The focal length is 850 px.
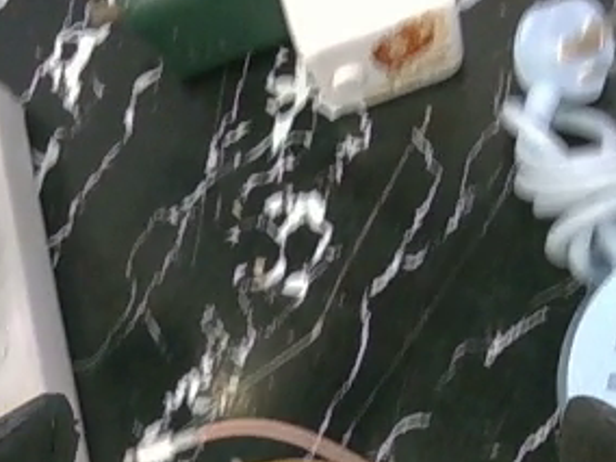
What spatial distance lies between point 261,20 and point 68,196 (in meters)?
0.110

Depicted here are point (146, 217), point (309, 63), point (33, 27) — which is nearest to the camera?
point (309, 63)

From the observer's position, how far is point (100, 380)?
0.339 metres

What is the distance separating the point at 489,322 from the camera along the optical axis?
0.309 metres

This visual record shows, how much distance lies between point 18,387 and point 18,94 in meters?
0.140

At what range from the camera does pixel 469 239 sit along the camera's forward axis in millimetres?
320

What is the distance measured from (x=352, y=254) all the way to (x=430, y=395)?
6.2 cm

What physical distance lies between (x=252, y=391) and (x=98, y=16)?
18.3cm

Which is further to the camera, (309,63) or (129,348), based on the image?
(129,348)

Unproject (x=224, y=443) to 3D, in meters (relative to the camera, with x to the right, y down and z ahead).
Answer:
(-0.032, 0.081, 0.320)

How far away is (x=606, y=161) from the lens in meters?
0.264

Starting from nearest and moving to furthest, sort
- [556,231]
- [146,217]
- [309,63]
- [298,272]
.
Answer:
1. [556,231]
2. [309,63]
3. [298,272]
4. [146,217]

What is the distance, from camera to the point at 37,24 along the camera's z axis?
39.3cm

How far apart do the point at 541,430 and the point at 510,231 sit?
0.074 metres

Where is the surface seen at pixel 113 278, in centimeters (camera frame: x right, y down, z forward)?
(-7.9, 2.0, 35.0)

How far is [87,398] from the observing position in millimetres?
338

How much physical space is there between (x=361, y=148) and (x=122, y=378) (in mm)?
132

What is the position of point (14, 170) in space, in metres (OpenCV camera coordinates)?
(-0.117, -0.024, 0.345)

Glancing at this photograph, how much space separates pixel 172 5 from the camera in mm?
316

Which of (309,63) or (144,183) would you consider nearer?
(309,63)

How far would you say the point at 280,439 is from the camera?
315 millimetres

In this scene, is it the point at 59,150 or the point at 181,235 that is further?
the point at 59,150

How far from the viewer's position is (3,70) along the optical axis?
390 mm
